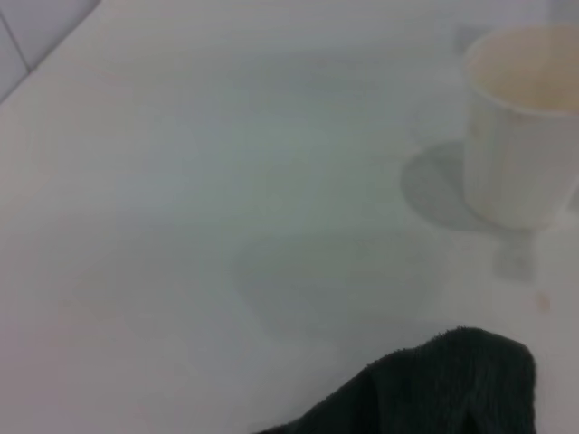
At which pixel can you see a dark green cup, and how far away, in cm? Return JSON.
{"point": null, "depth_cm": null}

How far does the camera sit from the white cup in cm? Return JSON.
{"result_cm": 23.4}

